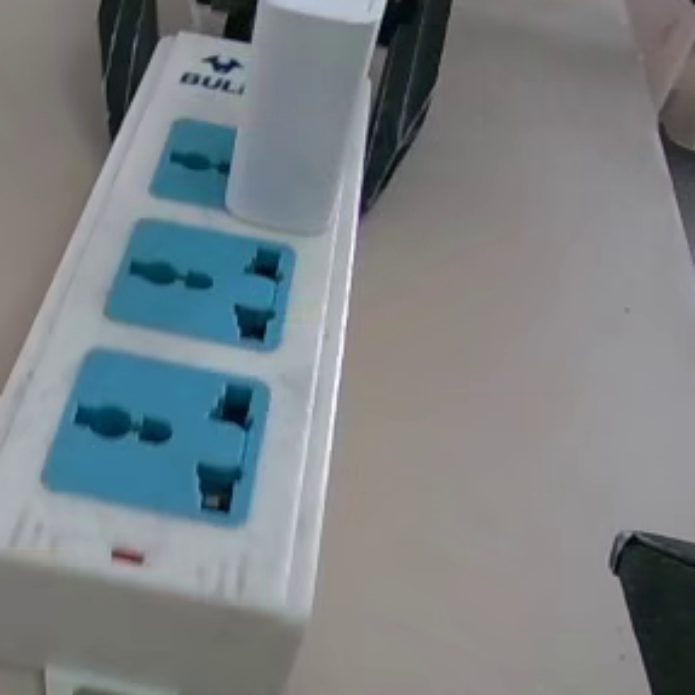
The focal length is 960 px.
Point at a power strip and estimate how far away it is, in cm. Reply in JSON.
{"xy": [146, 478], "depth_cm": 14.8}
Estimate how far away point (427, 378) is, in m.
0.23
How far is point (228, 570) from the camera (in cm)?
13.9
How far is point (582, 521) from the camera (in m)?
0.20
